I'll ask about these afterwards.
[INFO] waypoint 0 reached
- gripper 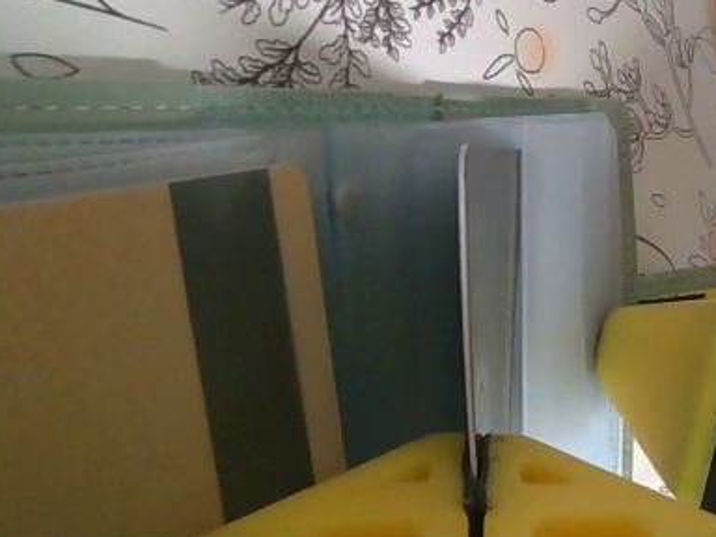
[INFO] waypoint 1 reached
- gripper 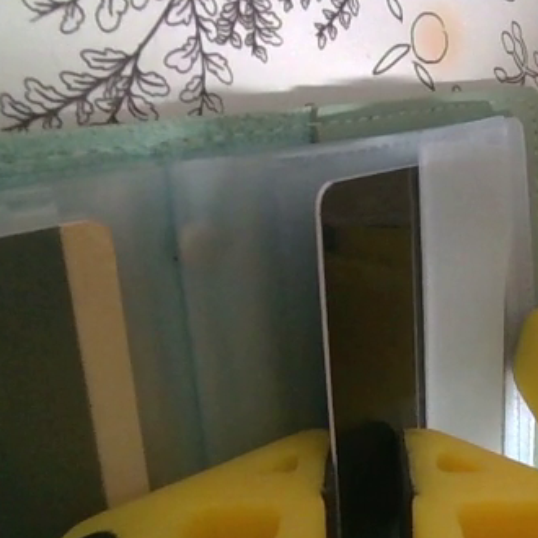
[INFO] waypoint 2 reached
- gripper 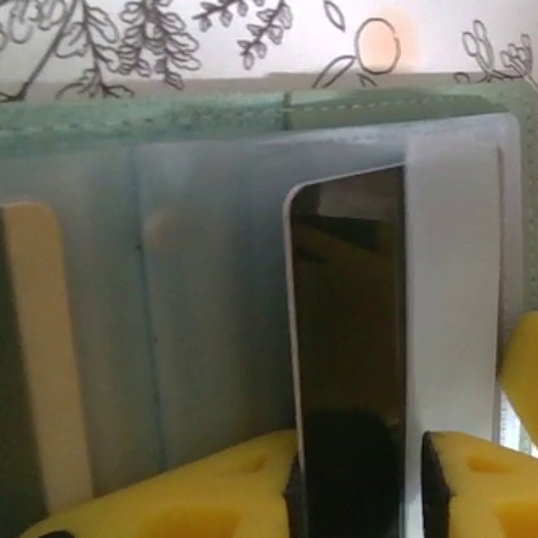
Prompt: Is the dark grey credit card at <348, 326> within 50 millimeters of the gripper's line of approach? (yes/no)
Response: Yes.

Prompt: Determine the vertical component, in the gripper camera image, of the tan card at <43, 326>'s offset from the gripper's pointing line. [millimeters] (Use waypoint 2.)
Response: 33 millimeters up relative to the gripper axis.

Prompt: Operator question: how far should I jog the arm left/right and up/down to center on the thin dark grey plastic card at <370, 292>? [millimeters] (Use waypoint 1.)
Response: Adjust 0 millimeters right and 24 millimeters up.

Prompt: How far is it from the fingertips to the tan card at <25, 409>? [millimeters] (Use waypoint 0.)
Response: Around 52 millimeters, I'd say.

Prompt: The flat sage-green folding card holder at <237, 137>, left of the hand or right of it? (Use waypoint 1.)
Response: My answer: left.

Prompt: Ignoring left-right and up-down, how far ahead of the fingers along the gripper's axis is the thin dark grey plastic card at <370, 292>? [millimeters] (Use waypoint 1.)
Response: About 8 millimeters, forward only.

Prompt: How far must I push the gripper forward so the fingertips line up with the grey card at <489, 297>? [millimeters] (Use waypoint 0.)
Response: Estimated 36 millimeters.

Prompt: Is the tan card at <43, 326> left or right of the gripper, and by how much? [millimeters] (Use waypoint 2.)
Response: 35 millimeters left or so.

